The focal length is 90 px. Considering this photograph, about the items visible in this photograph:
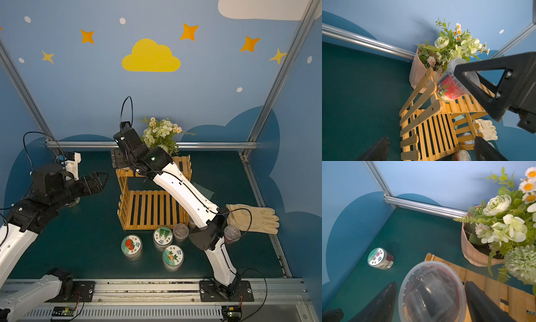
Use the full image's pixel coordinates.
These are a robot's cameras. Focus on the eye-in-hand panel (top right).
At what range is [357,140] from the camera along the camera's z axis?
286mm

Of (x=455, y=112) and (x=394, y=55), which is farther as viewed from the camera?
(x=394, y=55)

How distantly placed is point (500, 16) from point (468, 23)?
0.562 ft

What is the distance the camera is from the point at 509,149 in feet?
1.818

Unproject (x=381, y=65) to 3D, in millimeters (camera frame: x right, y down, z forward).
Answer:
(-241, -68, 470)

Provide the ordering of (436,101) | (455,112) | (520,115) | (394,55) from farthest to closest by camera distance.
(394,55), (455,112), (436,101), (520,115)

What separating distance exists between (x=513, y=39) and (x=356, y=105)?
95.2 centimetres

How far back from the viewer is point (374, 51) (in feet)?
1.567

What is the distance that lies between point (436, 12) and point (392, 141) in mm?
525

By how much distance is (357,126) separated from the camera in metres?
0.303

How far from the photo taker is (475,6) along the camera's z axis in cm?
42.6

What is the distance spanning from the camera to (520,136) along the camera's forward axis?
526mm

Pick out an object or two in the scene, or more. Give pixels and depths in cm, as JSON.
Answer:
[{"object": "slatted rack", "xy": [430, 125], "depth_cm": 41.4}, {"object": "seed container", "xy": [450, 89], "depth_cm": 15.7}]

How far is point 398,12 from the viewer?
395 millimetres

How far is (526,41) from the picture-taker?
22.80 inches

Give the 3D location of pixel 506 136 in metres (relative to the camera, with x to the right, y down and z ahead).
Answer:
(0.535, 0.364, 0.584)

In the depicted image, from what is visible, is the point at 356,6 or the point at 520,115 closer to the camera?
the point at 520,115

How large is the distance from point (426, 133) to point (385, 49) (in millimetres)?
426
